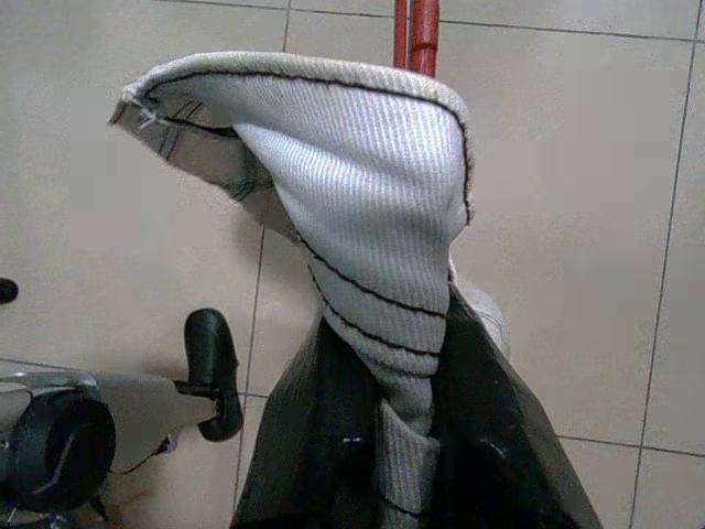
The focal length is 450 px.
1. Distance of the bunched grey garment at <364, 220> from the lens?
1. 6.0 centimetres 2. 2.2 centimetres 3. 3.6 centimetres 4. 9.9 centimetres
1. 6.0 centimetres
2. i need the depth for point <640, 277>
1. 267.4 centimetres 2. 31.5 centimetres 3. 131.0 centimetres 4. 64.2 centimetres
4. 64.2 centimetres
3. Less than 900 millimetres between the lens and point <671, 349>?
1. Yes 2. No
1. Yes
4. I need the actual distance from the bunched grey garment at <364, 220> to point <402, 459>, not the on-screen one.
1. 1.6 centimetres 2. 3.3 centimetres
2. 3.3 centimetres
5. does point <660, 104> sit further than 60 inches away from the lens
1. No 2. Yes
1. No
